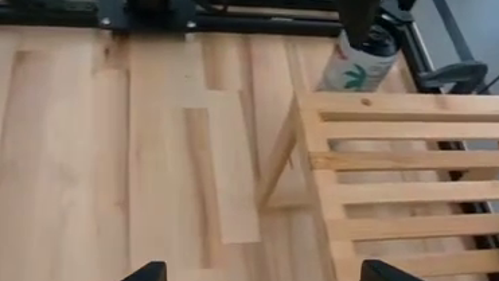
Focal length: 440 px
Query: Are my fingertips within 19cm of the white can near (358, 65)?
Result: no
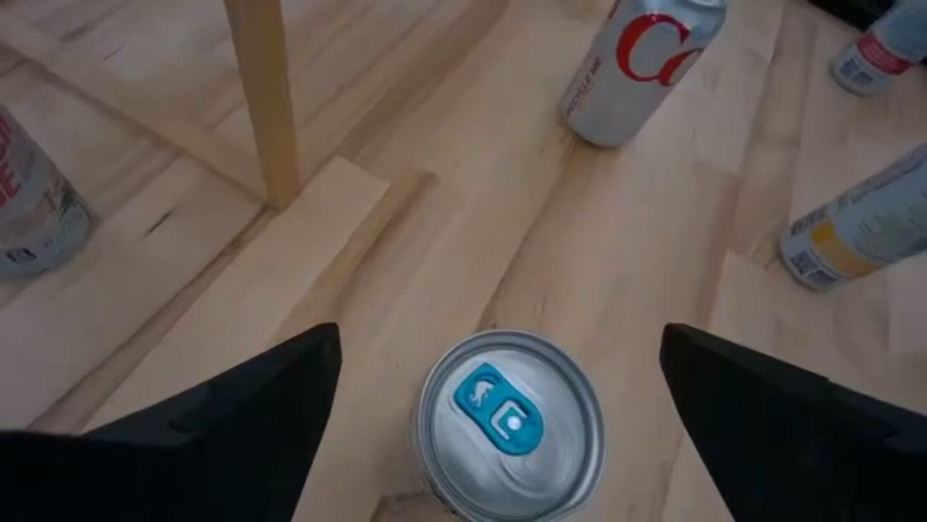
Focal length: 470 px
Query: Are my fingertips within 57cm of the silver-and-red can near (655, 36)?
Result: yes
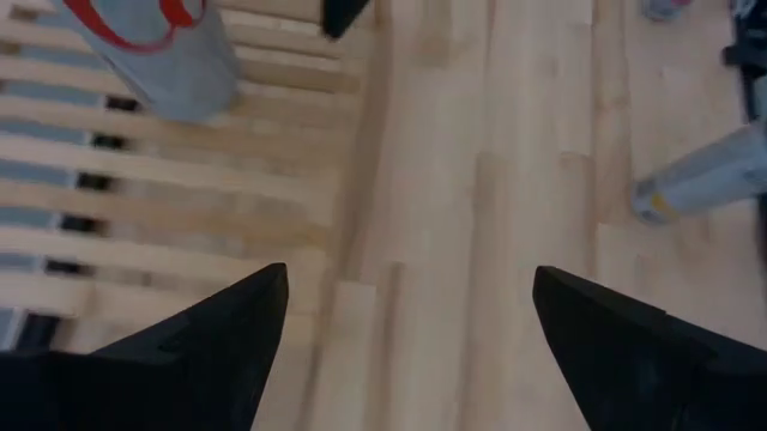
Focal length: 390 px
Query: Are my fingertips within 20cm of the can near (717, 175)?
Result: no
